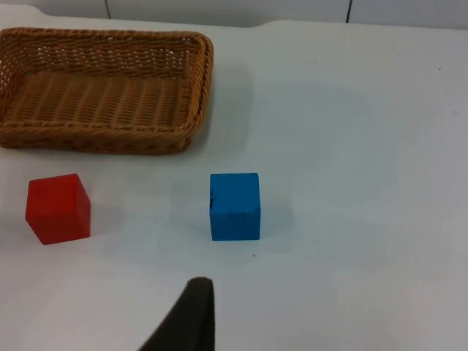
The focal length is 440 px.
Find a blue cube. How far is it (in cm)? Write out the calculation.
Location: (235, 207)
Opposite edges: (234, 173), (235, 240)
Span in pixels = sqrt((235 - 234)^2 + (240 - 173)^2) = 67 px
True span ≈ 6.8 cm
Distance from the camera = focal length * true span / span in pixels = 440 * 6.8 / 67 = 44.7 cm
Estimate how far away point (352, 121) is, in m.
0.572
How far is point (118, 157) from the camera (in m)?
0.539
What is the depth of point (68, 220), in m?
0.434
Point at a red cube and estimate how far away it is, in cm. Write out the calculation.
Location: (59, 208)
Opposite edges: (52, 177), (62, 242)
Span in pixels = sqrt((62 - 52)^2 + (242 - 177)^2) = 66 px
True span ≈ 6.8 cm
Distance from the camera = focal length * true span / span in pixels = 440 * 6.8 / 66 = 45.3 cm
